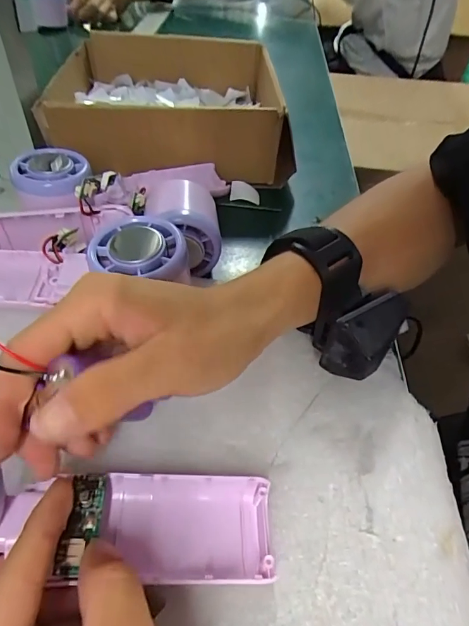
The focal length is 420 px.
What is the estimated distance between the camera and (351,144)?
31.35 inches

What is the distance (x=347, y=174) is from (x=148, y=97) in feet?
0.751

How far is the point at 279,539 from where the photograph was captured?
0.637ft

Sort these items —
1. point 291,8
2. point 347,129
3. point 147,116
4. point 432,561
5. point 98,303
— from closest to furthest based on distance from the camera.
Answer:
point 98,303 → point 432,561 → point 147,116 → point 347,129 → point 291,8

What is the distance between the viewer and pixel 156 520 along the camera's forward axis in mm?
188

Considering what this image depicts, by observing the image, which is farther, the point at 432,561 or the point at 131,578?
the point at 432,561

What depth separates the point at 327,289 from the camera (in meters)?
0.244

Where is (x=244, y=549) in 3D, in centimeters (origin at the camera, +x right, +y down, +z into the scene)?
(0.5, 10.4, 18.7)

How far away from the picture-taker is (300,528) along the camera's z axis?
7.75 inches

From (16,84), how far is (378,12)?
1.055 m

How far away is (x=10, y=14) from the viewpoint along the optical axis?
1.056ft

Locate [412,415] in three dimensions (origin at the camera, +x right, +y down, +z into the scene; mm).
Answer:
(101, 58, 239)

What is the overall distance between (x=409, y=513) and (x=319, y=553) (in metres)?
0.048

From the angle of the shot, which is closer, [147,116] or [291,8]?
[147,116]

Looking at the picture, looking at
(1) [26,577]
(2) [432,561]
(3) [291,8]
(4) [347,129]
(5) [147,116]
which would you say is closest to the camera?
(1) [26,577]

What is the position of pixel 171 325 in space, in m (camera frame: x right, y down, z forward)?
(-0.025, 0.005, 0.167)

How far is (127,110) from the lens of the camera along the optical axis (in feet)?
1.123

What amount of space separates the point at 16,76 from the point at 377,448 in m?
0.376

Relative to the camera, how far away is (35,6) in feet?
2.411

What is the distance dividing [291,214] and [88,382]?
279mm

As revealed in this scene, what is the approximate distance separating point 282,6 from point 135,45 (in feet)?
2.081

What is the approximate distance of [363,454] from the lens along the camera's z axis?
0.222 meters
